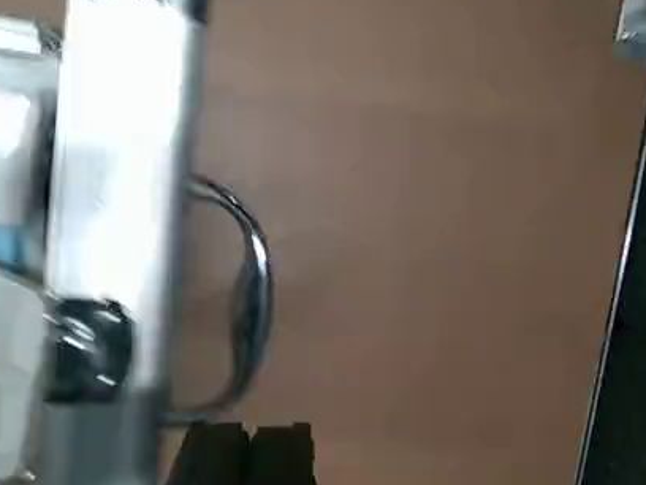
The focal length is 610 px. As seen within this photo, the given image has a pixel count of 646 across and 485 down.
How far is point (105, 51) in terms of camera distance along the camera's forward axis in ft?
0.572

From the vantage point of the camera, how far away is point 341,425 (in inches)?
20.19

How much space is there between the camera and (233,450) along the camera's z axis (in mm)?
131

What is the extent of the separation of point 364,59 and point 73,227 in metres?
0.360

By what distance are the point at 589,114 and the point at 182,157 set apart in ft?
1.553

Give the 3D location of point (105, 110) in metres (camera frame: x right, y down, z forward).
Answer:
(-0.063, -0.039, 0.176)

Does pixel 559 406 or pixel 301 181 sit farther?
pixel 559 406

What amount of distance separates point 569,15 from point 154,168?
1.569 ft

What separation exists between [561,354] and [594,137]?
0.652 feet

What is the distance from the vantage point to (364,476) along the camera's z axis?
1.720ft

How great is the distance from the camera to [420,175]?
1.686 ft

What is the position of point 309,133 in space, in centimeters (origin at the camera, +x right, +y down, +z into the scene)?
(-1.1, -8.4, 48.3)

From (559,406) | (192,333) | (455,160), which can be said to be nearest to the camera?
(192,333)

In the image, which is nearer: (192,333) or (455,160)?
(192,333)

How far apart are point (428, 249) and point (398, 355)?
94 millimetres

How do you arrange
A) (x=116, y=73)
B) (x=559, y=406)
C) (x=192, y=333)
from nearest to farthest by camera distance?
(x=116, y=73) < (x=192, y=333) < (x=559, y=406)

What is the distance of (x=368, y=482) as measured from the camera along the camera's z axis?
0.526m

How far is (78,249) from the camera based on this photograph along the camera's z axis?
0.178 m

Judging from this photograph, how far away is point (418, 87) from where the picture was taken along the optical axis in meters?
0.507

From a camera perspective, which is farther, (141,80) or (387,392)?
(387,392)

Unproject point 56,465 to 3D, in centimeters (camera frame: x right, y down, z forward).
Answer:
(-8.4, 7.0, 18.6)

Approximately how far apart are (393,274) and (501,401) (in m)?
0.162

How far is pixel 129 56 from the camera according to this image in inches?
6.94
